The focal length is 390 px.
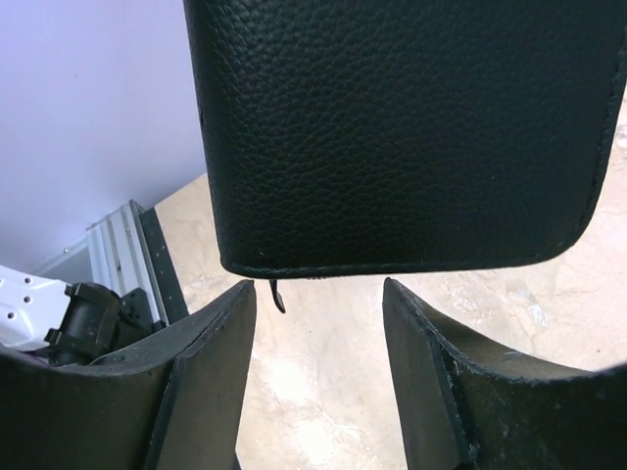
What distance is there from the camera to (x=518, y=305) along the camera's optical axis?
40.0 cm

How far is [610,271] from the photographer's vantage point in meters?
0.39

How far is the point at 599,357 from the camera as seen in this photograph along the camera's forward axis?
1.161 feet

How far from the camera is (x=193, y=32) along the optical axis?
8.8 centimetres

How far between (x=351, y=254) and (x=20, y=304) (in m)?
0.37

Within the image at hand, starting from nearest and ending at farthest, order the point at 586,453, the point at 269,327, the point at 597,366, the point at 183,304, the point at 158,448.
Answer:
the point at 586,453
the point at 158,448
the point at 597,366
the point at 269,327
the point at 183,304

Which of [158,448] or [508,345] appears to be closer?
[158,448]

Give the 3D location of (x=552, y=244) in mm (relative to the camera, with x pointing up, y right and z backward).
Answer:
(-1, 64, -106)

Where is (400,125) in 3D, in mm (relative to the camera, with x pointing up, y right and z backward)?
(28, 19, -93)

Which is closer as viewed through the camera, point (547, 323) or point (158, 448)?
point (158, 448)

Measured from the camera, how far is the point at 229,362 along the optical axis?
105 mm

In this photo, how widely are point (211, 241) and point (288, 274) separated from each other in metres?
0.50

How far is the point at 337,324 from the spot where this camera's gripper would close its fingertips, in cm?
31.3

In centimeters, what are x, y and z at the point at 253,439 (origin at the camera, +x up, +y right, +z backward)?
(-21.3, -7.3, -41.2)

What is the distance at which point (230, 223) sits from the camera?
0.10m

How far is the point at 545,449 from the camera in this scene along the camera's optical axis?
4.7 cm

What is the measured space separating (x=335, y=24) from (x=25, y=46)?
0.57 meters

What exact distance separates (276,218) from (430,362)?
0.05 m

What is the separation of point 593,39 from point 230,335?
0.11 metres

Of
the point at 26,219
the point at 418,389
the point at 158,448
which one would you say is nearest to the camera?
the point at 158,448

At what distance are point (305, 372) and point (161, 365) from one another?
0.39 metres

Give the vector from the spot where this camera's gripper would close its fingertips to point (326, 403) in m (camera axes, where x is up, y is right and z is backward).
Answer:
(-0.155, 0.007, -0.258)

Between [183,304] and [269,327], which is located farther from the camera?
[183,304]

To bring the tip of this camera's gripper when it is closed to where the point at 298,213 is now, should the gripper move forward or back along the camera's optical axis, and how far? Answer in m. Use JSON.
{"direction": "back", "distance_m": 0.048}

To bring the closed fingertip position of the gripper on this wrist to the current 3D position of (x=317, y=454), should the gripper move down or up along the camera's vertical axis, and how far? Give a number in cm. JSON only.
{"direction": "down", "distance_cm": 19.7}

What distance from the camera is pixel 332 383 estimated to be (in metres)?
0.42

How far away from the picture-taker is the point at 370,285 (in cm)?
46.3
